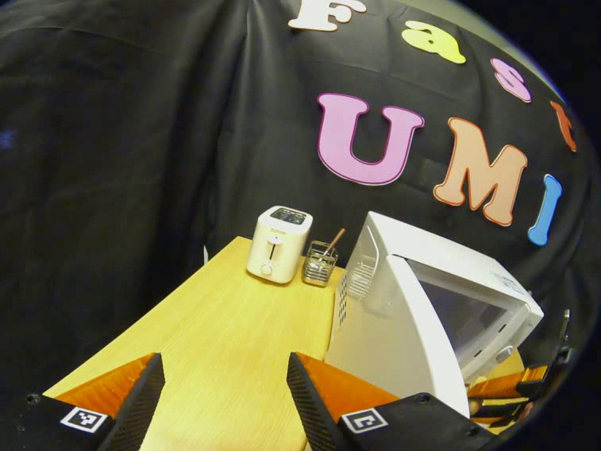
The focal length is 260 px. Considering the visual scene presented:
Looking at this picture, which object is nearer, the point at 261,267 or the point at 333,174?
the point at 261,267

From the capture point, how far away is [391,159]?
2.400 feet

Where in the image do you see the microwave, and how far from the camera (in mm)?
[419,313], 214 mm

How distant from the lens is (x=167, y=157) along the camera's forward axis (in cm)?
54.1

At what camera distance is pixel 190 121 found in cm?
66.0

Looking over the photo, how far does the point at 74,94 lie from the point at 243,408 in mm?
633

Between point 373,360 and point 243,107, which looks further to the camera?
point 243,107

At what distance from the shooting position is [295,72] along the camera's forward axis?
74.0 cm

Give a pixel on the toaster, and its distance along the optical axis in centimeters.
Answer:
(279, 244), 58.5 centimeters

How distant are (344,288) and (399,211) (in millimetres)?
369

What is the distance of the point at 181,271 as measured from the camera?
2.578 feet

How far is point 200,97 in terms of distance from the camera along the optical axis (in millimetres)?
661

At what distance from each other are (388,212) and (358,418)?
757mm

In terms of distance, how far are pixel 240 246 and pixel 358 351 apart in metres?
0.552

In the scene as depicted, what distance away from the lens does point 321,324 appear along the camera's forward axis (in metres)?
0.501

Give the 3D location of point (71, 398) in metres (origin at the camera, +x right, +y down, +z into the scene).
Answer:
(-0.083, 0.078, 0.044)

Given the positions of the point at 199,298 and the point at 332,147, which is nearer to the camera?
the point at 199,298

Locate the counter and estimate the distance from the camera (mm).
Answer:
(229, 344), 360 mm

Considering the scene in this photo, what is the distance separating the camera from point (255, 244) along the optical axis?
0.604 meters

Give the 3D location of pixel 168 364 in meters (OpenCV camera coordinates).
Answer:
(-0.172, 0.224, 0.270)
